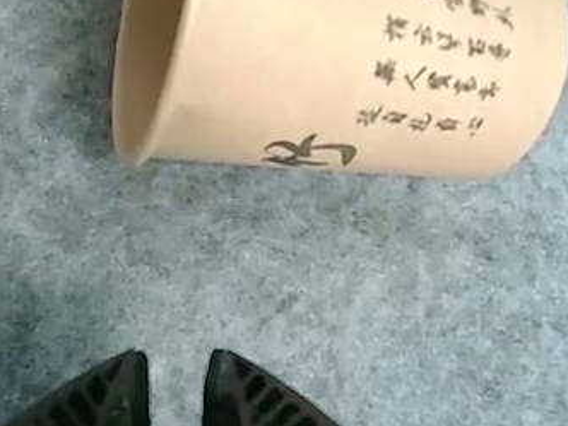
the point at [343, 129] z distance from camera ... 6.3 inches
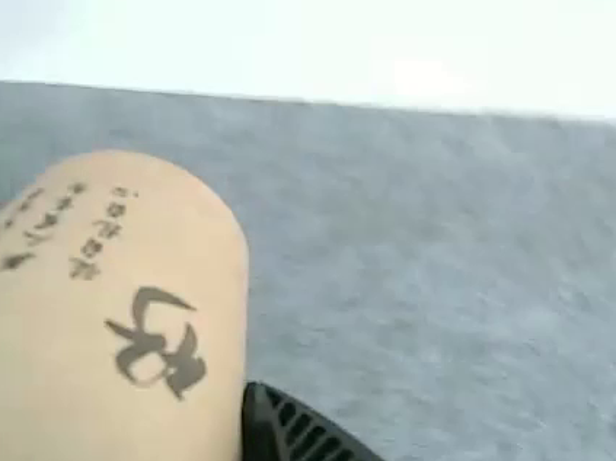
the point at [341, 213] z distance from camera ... 15.6 inches
